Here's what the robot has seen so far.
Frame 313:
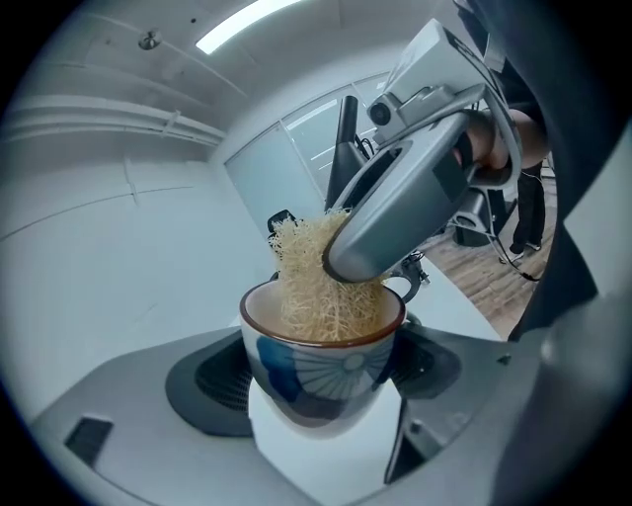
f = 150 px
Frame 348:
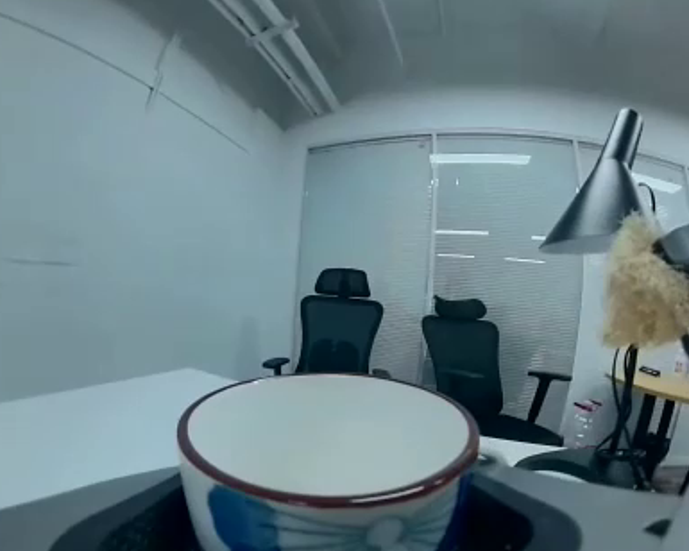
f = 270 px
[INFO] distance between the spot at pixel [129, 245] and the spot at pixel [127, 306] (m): 0.3
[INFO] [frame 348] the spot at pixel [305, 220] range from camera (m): 2.4
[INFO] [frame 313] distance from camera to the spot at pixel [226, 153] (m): 1.9
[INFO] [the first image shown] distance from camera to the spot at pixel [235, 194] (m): 2.1
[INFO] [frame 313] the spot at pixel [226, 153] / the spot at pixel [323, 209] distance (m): 1.8
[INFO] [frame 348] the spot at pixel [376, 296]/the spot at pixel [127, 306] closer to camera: spot at pixel [127, 306]
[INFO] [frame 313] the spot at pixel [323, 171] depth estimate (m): 1.9
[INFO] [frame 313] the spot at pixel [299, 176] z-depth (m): 1.9
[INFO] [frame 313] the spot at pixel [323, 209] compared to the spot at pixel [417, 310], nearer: spot at pixel [417, 310]
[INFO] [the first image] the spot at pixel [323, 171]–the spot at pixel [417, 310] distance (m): 2.0
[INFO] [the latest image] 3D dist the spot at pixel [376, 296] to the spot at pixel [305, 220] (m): 0.9
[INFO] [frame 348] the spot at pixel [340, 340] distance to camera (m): 1.6
